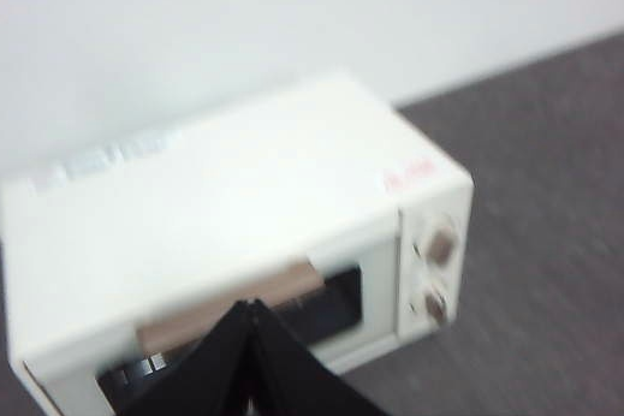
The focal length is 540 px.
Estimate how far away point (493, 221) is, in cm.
66.3
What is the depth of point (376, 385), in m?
0.53
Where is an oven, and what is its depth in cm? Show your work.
Pixel: (229, 244)
Edge pixels: (8, 330), (471, 178)
Apparent size = sqrt((471 - 8)**2 + (330 - 178)**2) = 487 px
Physical size ~ 35.4 cm
Distance = focal length * physical size / apparent size = 540 * 35.4 / 487 = 39.3 cm
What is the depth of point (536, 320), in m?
0.56
